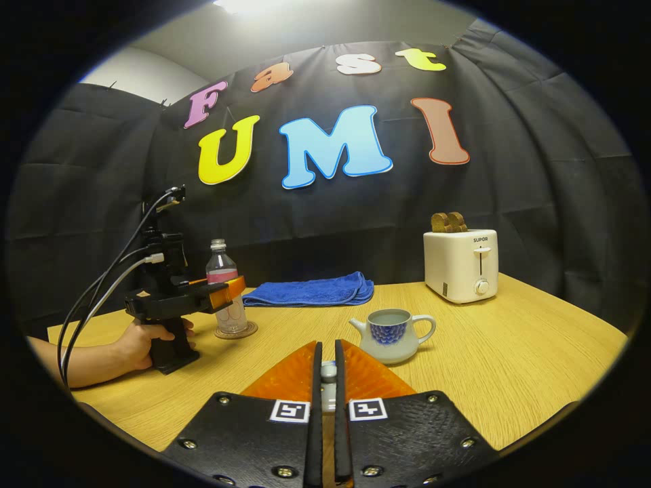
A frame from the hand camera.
Prompt: Distance of point (460, 131) from the lens?
Response: About 54.3 cm

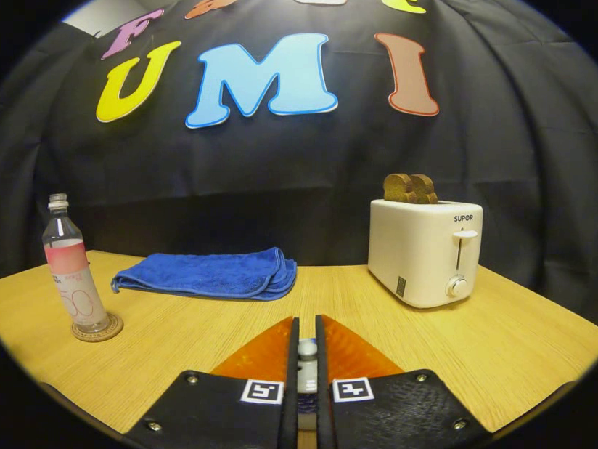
Prompt: Distance of point (347, 193) from the lens?
Response: About 47.7 cm

